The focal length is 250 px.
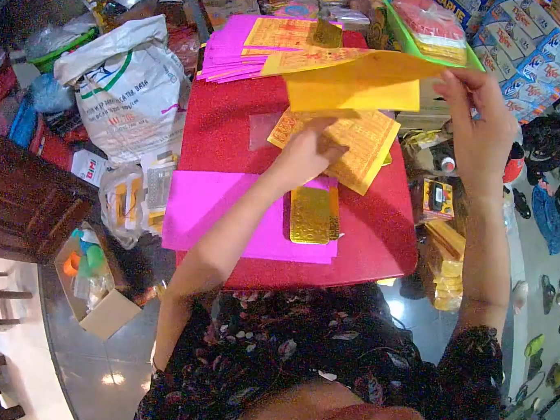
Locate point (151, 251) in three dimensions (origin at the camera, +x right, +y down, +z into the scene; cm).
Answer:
(-51.3, 15.6, 89.7)

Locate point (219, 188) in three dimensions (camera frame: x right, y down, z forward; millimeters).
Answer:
(-108, -39, 444)

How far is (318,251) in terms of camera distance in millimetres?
395

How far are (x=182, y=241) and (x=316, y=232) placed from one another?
0.236 metres

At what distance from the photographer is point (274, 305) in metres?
0.310

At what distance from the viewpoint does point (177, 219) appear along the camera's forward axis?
16.99 inches

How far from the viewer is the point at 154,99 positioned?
0.715 meters

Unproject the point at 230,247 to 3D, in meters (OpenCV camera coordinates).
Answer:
(-0.069, 0.051, 0.341)

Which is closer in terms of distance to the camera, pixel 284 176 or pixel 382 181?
pixel 284 176

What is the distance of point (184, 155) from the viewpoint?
47.4cm

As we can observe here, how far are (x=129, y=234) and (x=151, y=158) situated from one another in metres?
0.310

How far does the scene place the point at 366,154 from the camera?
0.433 metres

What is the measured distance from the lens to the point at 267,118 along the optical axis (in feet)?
1.524

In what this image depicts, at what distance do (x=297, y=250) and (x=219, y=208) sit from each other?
0.159m

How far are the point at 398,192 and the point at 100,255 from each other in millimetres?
1134

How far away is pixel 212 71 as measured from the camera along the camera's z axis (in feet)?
1.564

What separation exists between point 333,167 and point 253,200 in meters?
0.168

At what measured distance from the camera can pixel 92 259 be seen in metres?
0.881

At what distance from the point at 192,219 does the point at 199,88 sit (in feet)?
0.963
